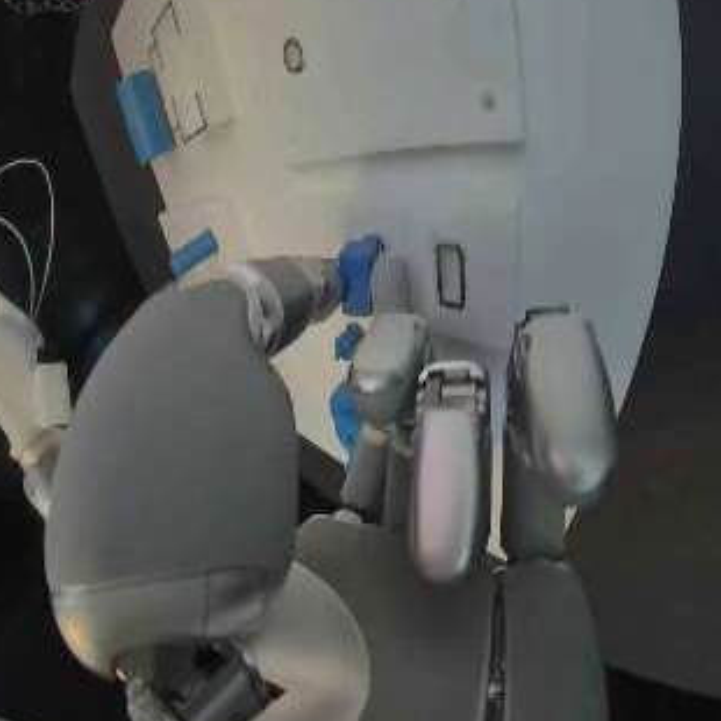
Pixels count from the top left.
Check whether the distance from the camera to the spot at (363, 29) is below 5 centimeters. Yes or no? no
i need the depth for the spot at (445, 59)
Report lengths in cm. 8.1
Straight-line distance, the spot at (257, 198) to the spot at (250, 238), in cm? 2.9
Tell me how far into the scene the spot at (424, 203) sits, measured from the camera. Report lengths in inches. 4.6
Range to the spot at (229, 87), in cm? 14.2
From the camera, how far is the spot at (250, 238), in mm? 200
